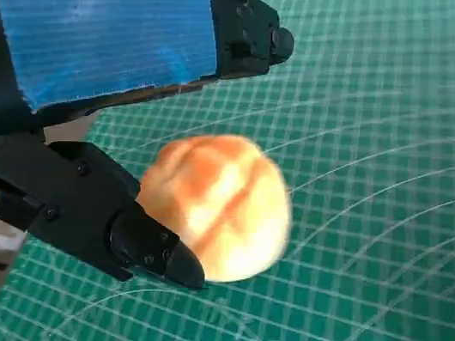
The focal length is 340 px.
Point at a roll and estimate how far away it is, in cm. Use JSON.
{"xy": [220, 207], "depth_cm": 14.7}
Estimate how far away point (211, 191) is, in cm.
14.8
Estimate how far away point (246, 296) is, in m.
0.16
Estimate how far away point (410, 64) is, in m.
0.21
